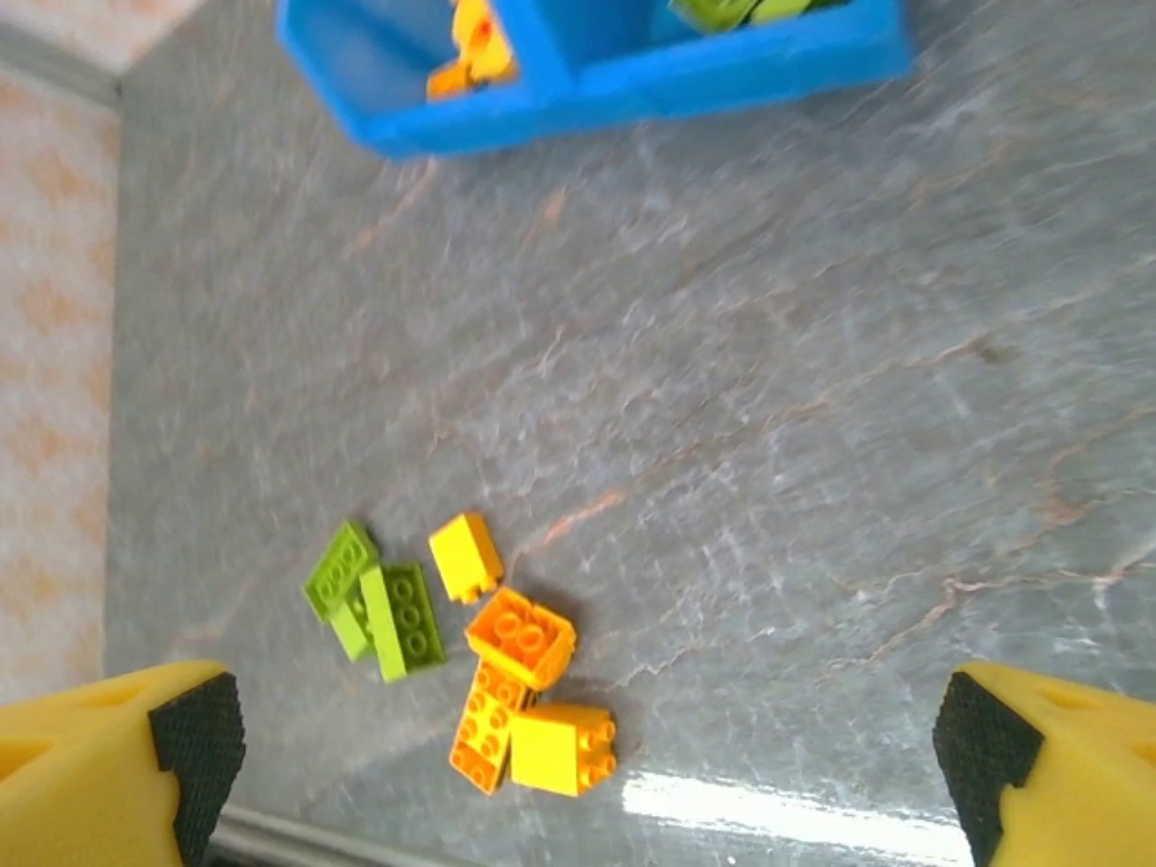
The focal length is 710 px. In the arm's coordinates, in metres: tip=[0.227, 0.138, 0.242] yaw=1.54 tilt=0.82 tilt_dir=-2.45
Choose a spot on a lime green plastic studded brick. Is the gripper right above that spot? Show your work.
Lime green plastic studded brick: pixel (394, 595)
Spot straight below the gripper: (919, 576)
Offset right in the picture ≈ -0.277 m
Offset up in the picture ≈ -0.023 m
Picture right, in the arm's axes = (cos(yaw), sin(yaw)) = (cos(1.54), sin(1.54)) = (0.031, 1.000)
Picture up, in the arm's axes = (-sin(yaw), cos(yaw)) = (-1.000, 0.031)
Move = offset right · picture right + offset up · picture up = -0.277 · (0.031, 1.000) + (-0.023) · (-1.000, 0.031) = (0.014, -0.278) m
New position = tip + move = (0.227, 0.138) + (0.014, -0.278) = (0.241, -0.140) m
Length of the move = √(0.014² + (-0.278)²) = 0.278 m
Lined up (within 0.02 m)? 0.278 ≥ 0.02, so no
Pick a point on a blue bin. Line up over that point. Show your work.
Blue bin: pixel (600, 62)
Spot straight below the gripper: (919, 576)
Offset right in the picture ≈ -0.117 m
Offset up in the picture ≈ 0.236 m
Picture right, in the arm's axes = (cos(yaw), sin(yaw)) = (cos(1.54), sin(1.54)) = (0.031, 1.000)
Picture up, in the arm's axes = (-sin(yaw), cos(yaw)) = (-1.000, 0.031)
Move = offset right · picture right + offset up · picture up = -0.117 · (0.031, 1.000) + 0.236 · (-1.000, 0.031) = (-0.240, -0.110) m
New position = tip + move = (0.227, 0.138) + (-0.240, -0.110) = (-0.013, 0.028) m
Length of the move = √((-0.240)² + (-0.110)²) = 0.264 m
Lined up already (within 0.02 m)? 0.264 ≥ 0.02, so no
